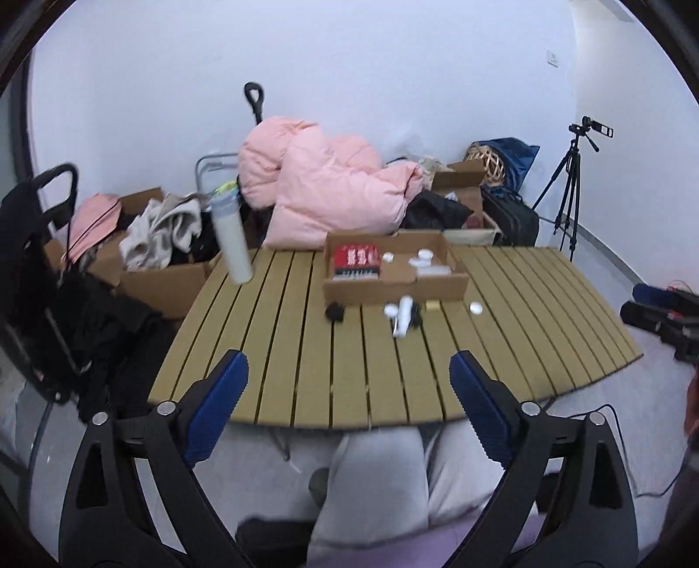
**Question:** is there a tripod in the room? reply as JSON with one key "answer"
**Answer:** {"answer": "yes"}

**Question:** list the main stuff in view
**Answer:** A slatted table, an open cardboard box with a red packet in it, a tall white cylinder, small white items, a pink quilt, more boxes, a tripod and the gripper's jaws.

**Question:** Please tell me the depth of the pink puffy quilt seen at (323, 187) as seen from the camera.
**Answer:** 66.8 centimetres

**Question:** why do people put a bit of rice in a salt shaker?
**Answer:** The rice soaks up moisture, so the salt doesn't clump.

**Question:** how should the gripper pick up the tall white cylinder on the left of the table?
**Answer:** Grip it around the middle of its body and keep it upright while lifting so it doesn't tip.

